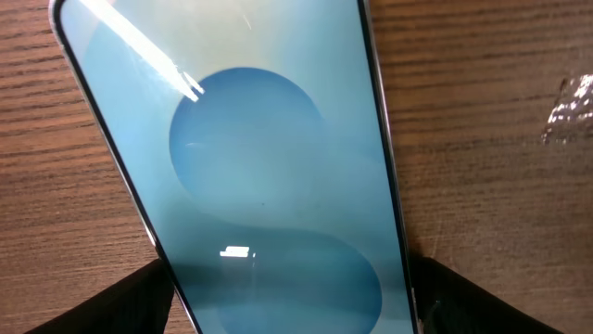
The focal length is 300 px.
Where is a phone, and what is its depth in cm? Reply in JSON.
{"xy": [232, 87], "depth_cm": 7.2}
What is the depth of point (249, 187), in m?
0.080
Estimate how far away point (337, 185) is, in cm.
8.0
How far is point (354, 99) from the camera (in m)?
0.074
